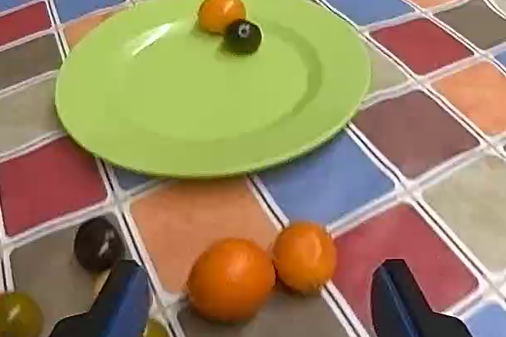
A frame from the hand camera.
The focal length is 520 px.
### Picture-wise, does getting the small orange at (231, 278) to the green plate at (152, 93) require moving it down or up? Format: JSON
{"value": "up"}

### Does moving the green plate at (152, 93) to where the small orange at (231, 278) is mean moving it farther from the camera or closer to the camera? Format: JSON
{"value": "closer"}

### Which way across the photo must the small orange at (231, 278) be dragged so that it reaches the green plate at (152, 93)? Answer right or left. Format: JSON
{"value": "left"}

